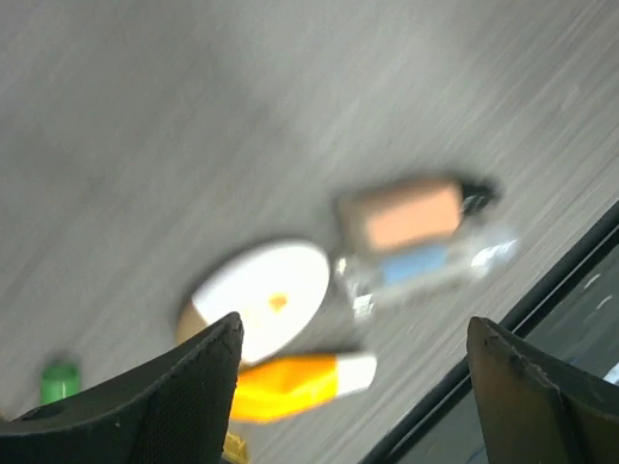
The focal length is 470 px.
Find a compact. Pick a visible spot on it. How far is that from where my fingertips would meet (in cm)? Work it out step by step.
Where the fingertips would meet: pixel (359, 321), depth ≈ 14.9 cm
Compact: pixel (259, 290), depth ≈ 27.5 cm
Ahead = object depth - fingertip depth = 27.5 - 14.9 = 12.6 cm
Right of the fingertips ≈ -6.1 cm
Down from the fingertips ≈ -0.3 cm
Distance = sqrt(ahead^2 + right^2 + down^2) = sqrt(12.6^2 + (-6.1)^2 + (-0.3)^2) = 14.0 cm
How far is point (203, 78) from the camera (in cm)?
24.5
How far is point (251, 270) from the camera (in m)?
0.27
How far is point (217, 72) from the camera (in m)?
0.25
